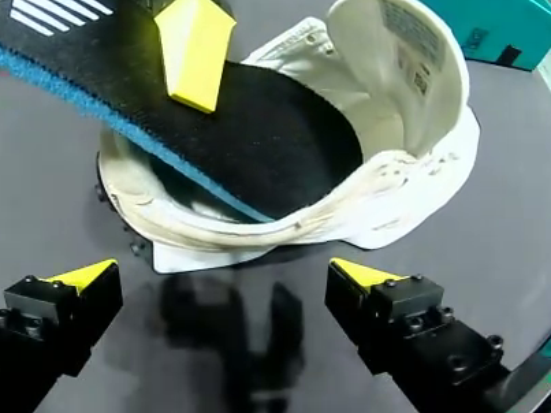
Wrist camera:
Question: Of the shoe at 395,177 and point 215,335, which is a longer way from the camera?
Answer: Point 215,335

Question: Of point 6,263 and point 402,48, which is a longer way from the camera?
Answer: Point 6,263

Question: Of point 122,3 and point 183,271, which is a longer way from the camera?
Answer: Point 183,271

Question: Of point 92,209 and point 372,47, which is a longer way from the camera?
Answer: Point 92,209

Question: Q: distance between point 92,209 and the shoe at 395,177?
Answer: Approx. 20.7 cm

